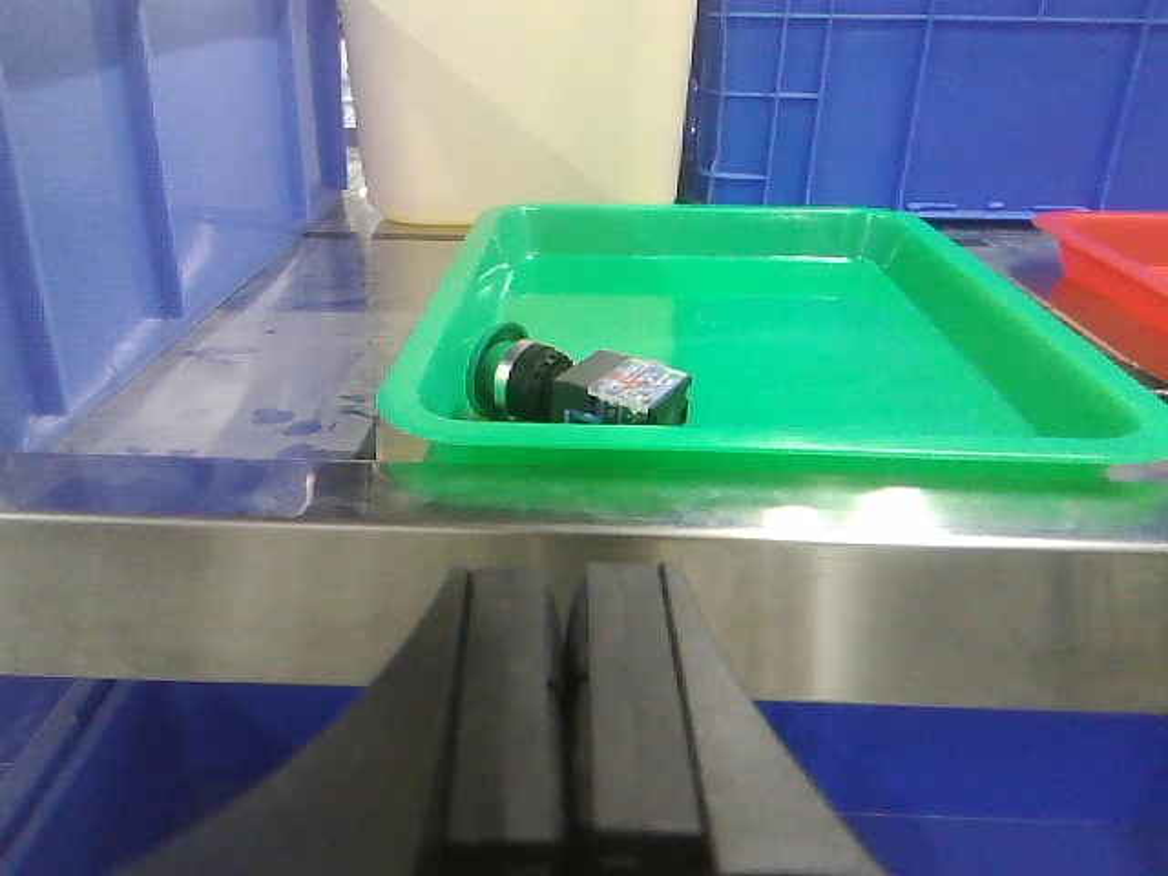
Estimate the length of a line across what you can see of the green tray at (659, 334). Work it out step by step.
Actual span ≈ 25.8 cm
Edges: (414, 330), (1084, 343)
Span in pixels = √((1084 − 414)² + (343 − 330)²) = 670 px
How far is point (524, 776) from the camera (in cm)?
7.5
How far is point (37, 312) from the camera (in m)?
0.301
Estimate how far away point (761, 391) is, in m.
0.380
